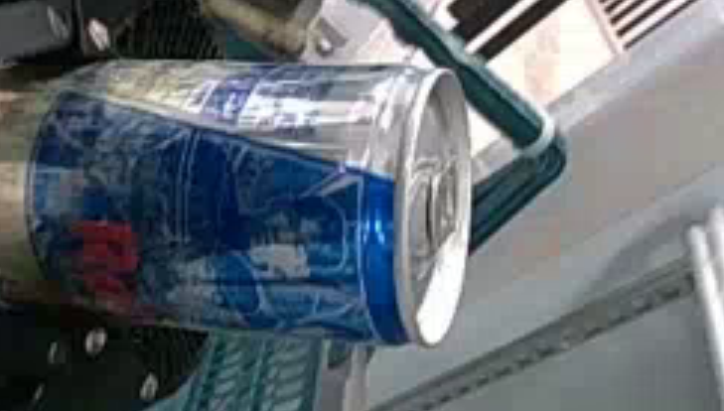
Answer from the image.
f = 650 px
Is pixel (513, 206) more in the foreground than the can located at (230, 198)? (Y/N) N
